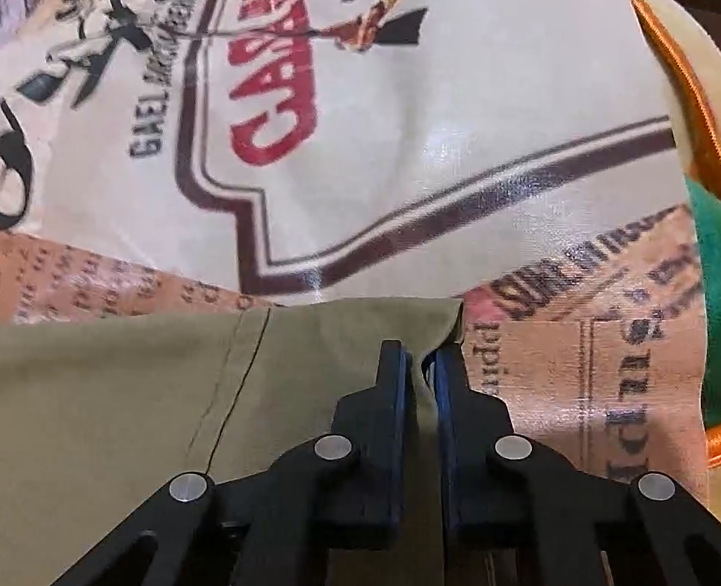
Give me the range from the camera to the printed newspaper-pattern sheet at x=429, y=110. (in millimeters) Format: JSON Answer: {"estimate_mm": 139}
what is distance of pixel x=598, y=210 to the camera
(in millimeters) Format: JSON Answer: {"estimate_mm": 114}
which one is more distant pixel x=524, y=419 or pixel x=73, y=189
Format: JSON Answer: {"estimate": "pixel x=73, y=189"}
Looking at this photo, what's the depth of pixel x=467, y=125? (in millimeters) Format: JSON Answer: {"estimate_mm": 133}
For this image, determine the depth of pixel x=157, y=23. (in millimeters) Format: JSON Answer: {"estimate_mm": 195}
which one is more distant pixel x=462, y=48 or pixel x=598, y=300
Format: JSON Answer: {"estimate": "pixel x=462, y=48"}
